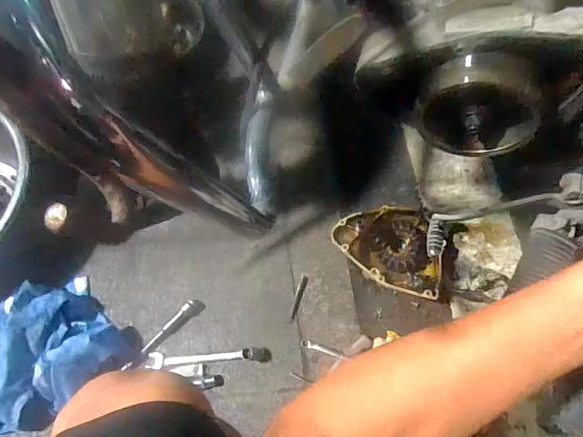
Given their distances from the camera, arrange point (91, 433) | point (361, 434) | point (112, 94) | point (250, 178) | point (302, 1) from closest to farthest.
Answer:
point (91, 433)
point (361, 434)
point (250, 178)
point (112, 94)
point (302, 1)

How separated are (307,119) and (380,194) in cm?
21.3

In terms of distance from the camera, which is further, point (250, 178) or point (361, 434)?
point (250, 178)

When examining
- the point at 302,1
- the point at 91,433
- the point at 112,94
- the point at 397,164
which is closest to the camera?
the point at 91,433

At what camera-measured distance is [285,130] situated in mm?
835

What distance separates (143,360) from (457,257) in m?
0.578

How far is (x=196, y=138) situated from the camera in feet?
1.742

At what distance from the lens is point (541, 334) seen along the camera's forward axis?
268 mm

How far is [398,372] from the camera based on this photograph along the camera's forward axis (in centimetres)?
27.7

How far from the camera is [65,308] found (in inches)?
25.11

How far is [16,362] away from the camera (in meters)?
0.582

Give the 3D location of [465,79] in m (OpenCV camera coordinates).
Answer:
(0.158, -0.127, 0.372)

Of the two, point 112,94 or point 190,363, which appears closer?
point 112,94

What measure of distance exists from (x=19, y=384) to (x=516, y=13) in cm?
76.7

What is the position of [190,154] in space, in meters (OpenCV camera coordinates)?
(-0.135, -0.084, 0.526)

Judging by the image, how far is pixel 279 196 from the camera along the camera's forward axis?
2.606ft

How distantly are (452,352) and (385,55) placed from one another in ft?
0.920

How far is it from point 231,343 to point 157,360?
124mm

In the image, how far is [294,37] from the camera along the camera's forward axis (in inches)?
20.30

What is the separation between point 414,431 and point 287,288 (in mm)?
463

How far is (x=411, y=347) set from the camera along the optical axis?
282 mm

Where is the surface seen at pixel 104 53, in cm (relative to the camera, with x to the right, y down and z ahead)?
(-19.7, -17.3, 41.2)

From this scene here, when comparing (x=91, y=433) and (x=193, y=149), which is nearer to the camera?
(x=91, y=433)
